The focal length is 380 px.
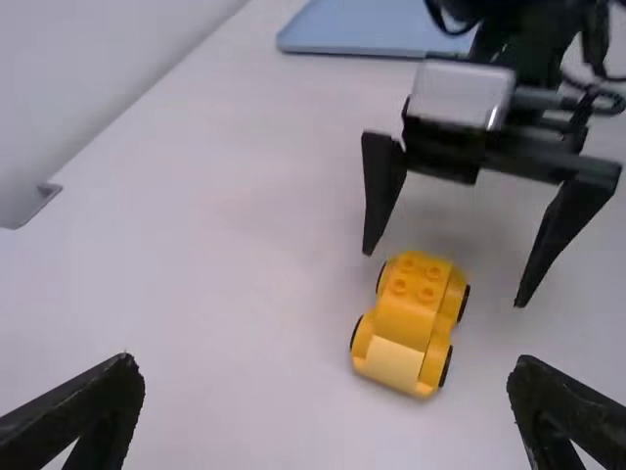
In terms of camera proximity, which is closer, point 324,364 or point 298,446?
point 298,446

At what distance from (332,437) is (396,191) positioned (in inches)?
6.45

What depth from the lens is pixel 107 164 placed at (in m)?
0.434

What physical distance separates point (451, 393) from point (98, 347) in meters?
0.253

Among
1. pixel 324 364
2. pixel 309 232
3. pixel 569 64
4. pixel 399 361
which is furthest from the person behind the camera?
pixel 569 64

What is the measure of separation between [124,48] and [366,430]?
1.853 ft

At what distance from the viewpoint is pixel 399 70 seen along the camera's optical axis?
498mm

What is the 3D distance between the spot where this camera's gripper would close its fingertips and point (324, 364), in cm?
17.0

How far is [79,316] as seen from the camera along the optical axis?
0.304 m

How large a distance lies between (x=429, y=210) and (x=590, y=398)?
10.88 inches

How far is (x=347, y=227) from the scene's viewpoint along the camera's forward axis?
0.334m

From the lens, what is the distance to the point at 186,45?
2.072ft

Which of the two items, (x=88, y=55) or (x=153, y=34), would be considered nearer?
(x=88, y=55)

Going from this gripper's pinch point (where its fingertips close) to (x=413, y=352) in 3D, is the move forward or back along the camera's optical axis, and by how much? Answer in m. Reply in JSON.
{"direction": "forward", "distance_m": 0.124}

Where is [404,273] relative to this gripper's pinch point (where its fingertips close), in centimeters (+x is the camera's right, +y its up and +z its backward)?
(5.0, 1.3, -14.0)

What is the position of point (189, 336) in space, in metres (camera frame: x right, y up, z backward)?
(-0.098, -0.072, -0.282)

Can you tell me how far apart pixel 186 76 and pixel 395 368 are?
51.4cm

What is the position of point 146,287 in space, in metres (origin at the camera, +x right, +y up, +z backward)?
(-0.145, -0.040, -0.315)

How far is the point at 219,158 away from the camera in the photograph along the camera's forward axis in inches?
16.45

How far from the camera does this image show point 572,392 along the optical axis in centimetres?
7.2

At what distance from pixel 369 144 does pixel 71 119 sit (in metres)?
0.421

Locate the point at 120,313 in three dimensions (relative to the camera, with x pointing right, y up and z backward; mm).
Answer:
(-159, -59, -301)

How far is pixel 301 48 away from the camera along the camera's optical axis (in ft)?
1.822

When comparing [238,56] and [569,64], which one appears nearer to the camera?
[569,64]

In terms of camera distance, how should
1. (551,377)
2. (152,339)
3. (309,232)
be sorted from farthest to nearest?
(309,232) > (152,339) > (551,377)

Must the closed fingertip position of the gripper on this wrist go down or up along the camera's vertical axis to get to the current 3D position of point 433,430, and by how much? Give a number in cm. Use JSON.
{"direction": "down", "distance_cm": 7.9}

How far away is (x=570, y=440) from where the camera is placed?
0.242ft
